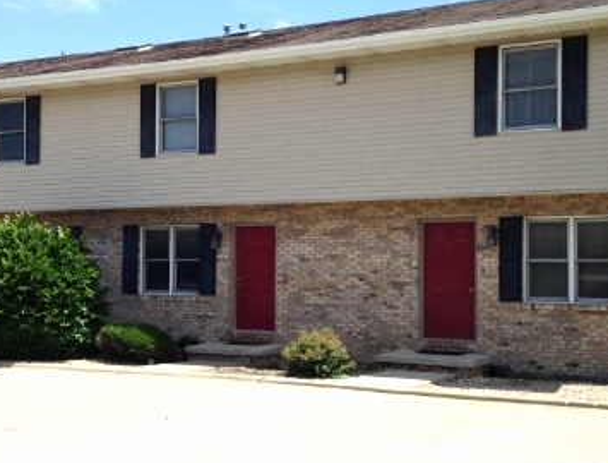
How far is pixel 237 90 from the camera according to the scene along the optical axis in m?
17.3

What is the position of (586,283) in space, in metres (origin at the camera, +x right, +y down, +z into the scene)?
(4.24, 0.79, 14.93)

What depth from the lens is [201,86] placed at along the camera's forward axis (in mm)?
17573

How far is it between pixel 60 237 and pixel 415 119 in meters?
6.59

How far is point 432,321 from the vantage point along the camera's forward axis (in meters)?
16.0

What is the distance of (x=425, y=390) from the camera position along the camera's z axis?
1326 centimetres

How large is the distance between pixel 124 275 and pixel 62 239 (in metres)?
1.69

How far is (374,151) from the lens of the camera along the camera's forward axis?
1599 centimetres

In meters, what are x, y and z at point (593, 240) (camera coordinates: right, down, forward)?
(4.35, 0.15, 14.96)

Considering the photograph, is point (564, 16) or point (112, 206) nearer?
point (564, 16)

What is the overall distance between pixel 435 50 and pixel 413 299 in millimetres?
4002

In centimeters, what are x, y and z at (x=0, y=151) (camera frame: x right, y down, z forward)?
(-624, -165, 1952)

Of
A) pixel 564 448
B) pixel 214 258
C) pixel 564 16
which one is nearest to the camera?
pixel 564 448

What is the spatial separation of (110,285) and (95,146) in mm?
2709

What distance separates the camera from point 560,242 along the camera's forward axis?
15.2 meters

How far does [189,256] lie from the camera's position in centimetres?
1804

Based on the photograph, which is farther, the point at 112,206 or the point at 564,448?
the point at 112,206

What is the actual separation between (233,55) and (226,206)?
8.81 feet

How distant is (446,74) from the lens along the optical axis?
15.6 metres

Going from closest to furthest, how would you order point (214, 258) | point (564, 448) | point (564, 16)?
1. point (564, 448)
2. point (564, 16)
3. point (214, 258)

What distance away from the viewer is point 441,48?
15544 millimetres

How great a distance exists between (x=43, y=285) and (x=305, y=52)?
5962 millimetres

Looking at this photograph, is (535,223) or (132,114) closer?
(535,223)
